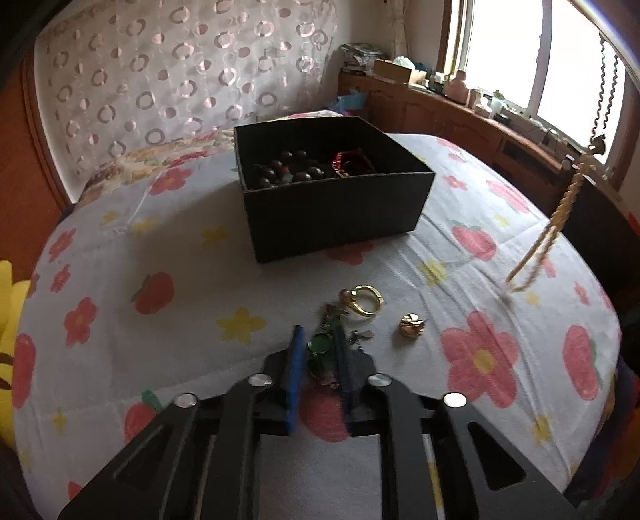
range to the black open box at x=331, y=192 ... 13.4 cm.
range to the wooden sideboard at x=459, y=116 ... 99.5 cm.
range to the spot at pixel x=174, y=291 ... 14.4 cm.
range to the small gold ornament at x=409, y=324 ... 13.3 cm.
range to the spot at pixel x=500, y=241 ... 19.5 cm.
